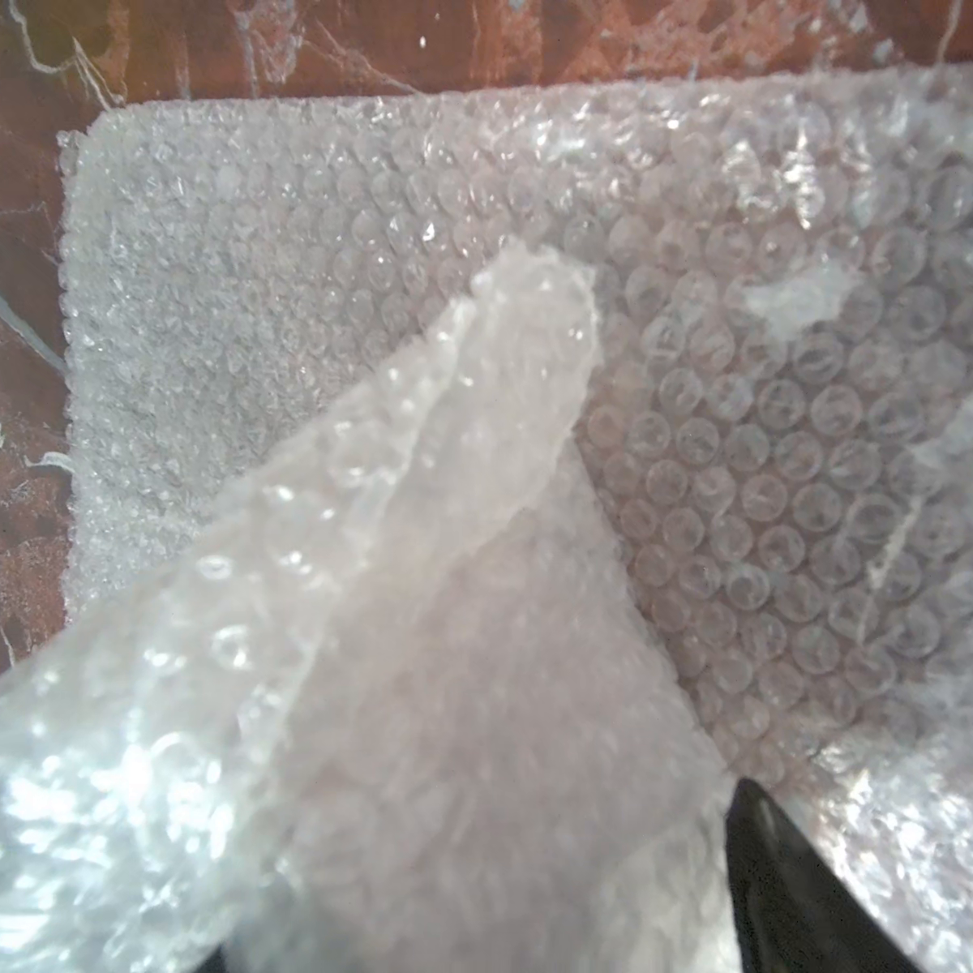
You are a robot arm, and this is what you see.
the bubble wrap seen at (x=962, y=423) vertical displacement from gripper boresight, wrist camera: Up: 5 cm.
TCP lateral offset to the bubble wrap seen at (x=962, y=423): Right: 8 cm.
forward gap from the gripper tips along the gripper's axis to the bubble wrap seen at (x=962, y=423): 4 cm.
